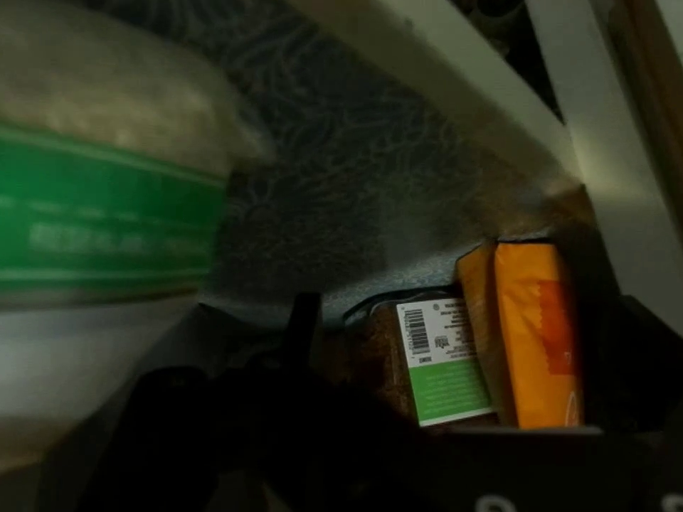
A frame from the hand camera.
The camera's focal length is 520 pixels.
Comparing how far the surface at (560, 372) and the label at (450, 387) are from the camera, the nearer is the surface at (560, 372).
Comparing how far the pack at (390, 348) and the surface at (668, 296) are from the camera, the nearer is the surface at (668, 296).
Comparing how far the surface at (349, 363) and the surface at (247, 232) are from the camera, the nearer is the surface at (247, 232).
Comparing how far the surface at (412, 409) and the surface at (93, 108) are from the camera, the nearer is the surface at (93, 108).
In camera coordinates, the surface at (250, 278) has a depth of 0.230 meters.
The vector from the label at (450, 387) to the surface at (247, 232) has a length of 0.170 meters.
